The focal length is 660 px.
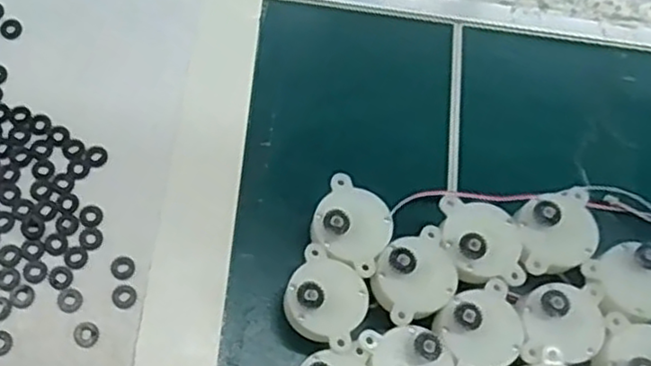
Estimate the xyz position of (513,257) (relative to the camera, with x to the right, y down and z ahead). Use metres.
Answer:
(0.074, 0.032, 0.294)

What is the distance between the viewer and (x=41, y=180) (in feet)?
0.938

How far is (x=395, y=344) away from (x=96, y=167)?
15.3 cm

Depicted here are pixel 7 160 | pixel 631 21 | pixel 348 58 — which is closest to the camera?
pixel 7 160

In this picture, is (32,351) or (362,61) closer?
(32,351)

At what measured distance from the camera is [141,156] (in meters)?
0.300

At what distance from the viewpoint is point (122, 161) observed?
298 mm

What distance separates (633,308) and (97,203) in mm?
227

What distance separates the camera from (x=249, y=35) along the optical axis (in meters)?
0.341

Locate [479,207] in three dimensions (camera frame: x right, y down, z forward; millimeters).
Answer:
(62, 11, 302)

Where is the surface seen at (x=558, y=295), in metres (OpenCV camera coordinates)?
(0.088, 0.045, 0.284)

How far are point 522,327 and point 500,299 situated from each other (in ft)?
0.045

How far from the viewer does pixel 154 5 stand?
1.096ft

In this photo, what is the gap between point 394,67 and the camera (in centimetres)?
35.3

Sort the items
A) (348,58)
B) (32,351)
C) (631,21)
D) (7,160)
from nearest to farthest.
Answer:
1. (32,351)
2. (7,160)
3. (348,58)
4. (631,21)

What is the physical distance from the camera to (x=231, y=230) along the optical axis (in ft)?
0.978

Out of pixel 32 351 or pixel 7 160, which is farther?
pixel 7 160

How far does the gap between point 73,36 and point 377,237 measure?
17.6cm

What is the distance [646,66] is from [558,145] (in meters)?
0.066

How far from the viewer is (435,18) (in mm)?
367

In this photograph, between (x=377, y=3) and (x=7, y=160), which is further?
(x=377, y=3)

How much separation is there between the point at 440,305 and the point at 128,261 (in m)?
0.131

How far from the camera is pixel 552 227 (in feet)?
0.992
